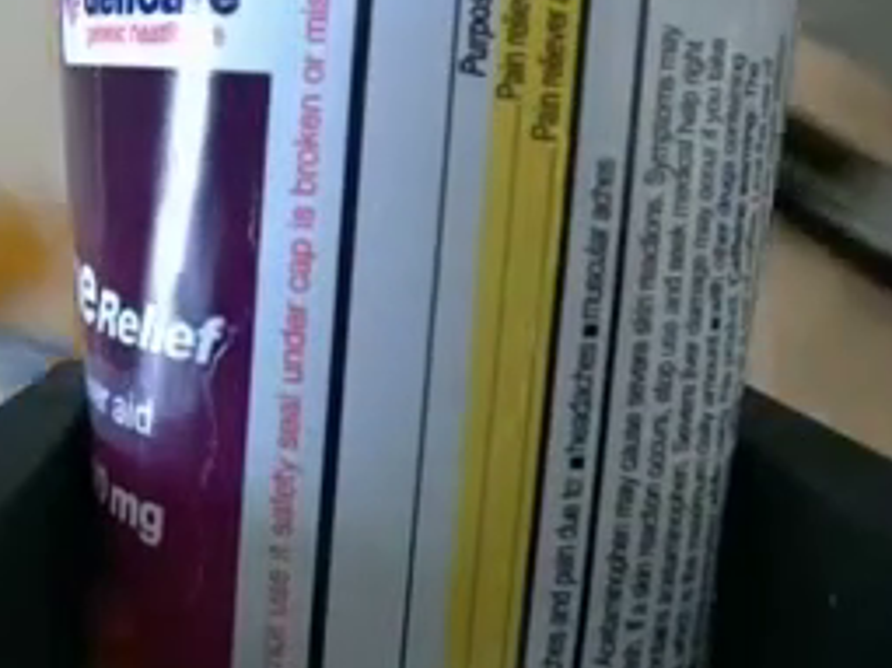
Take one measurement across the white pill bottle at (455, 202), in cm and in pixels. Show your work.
Actual span ≈ 5.1 cm
Opposite edges: (71, 202), (767, 202)
Apparent span = 767 - 71 = 696 px
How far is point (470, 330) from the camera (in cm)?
7.2
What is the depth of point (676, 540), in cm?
8.0
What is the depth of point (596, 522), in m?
0.08
